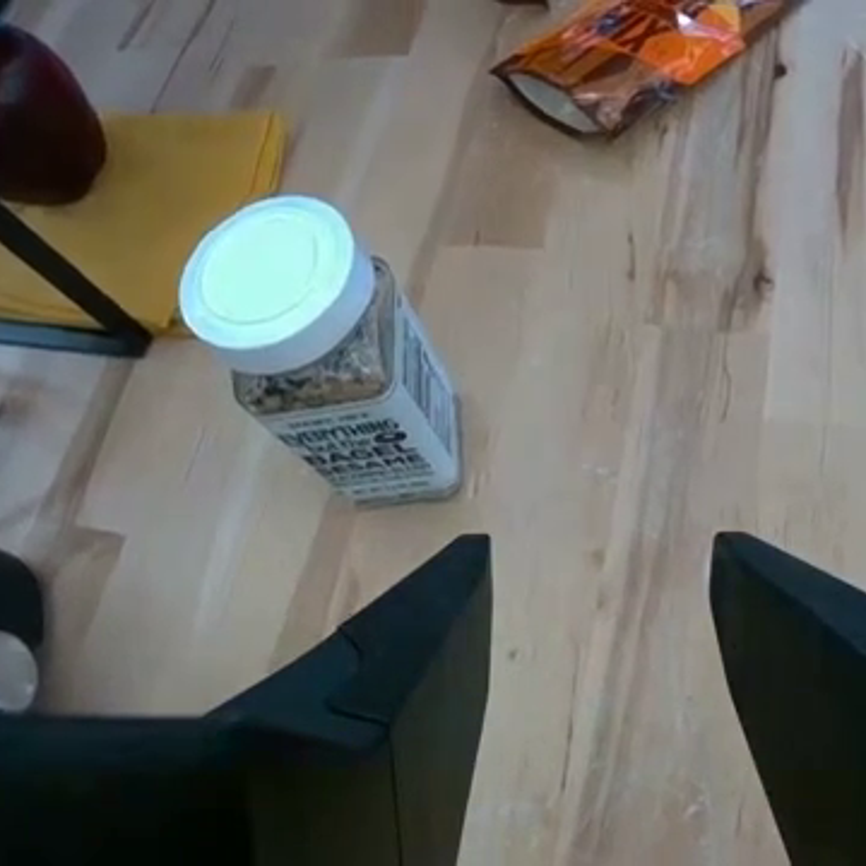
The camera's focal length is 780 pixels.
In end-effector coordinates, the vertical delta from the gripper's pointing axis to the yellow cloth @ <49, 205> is 4 cm up.
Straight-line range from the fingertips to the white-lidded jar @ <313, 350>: 10 cm.
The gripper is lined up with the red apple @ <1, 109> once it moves 22 cm to the left and 8 cm up.
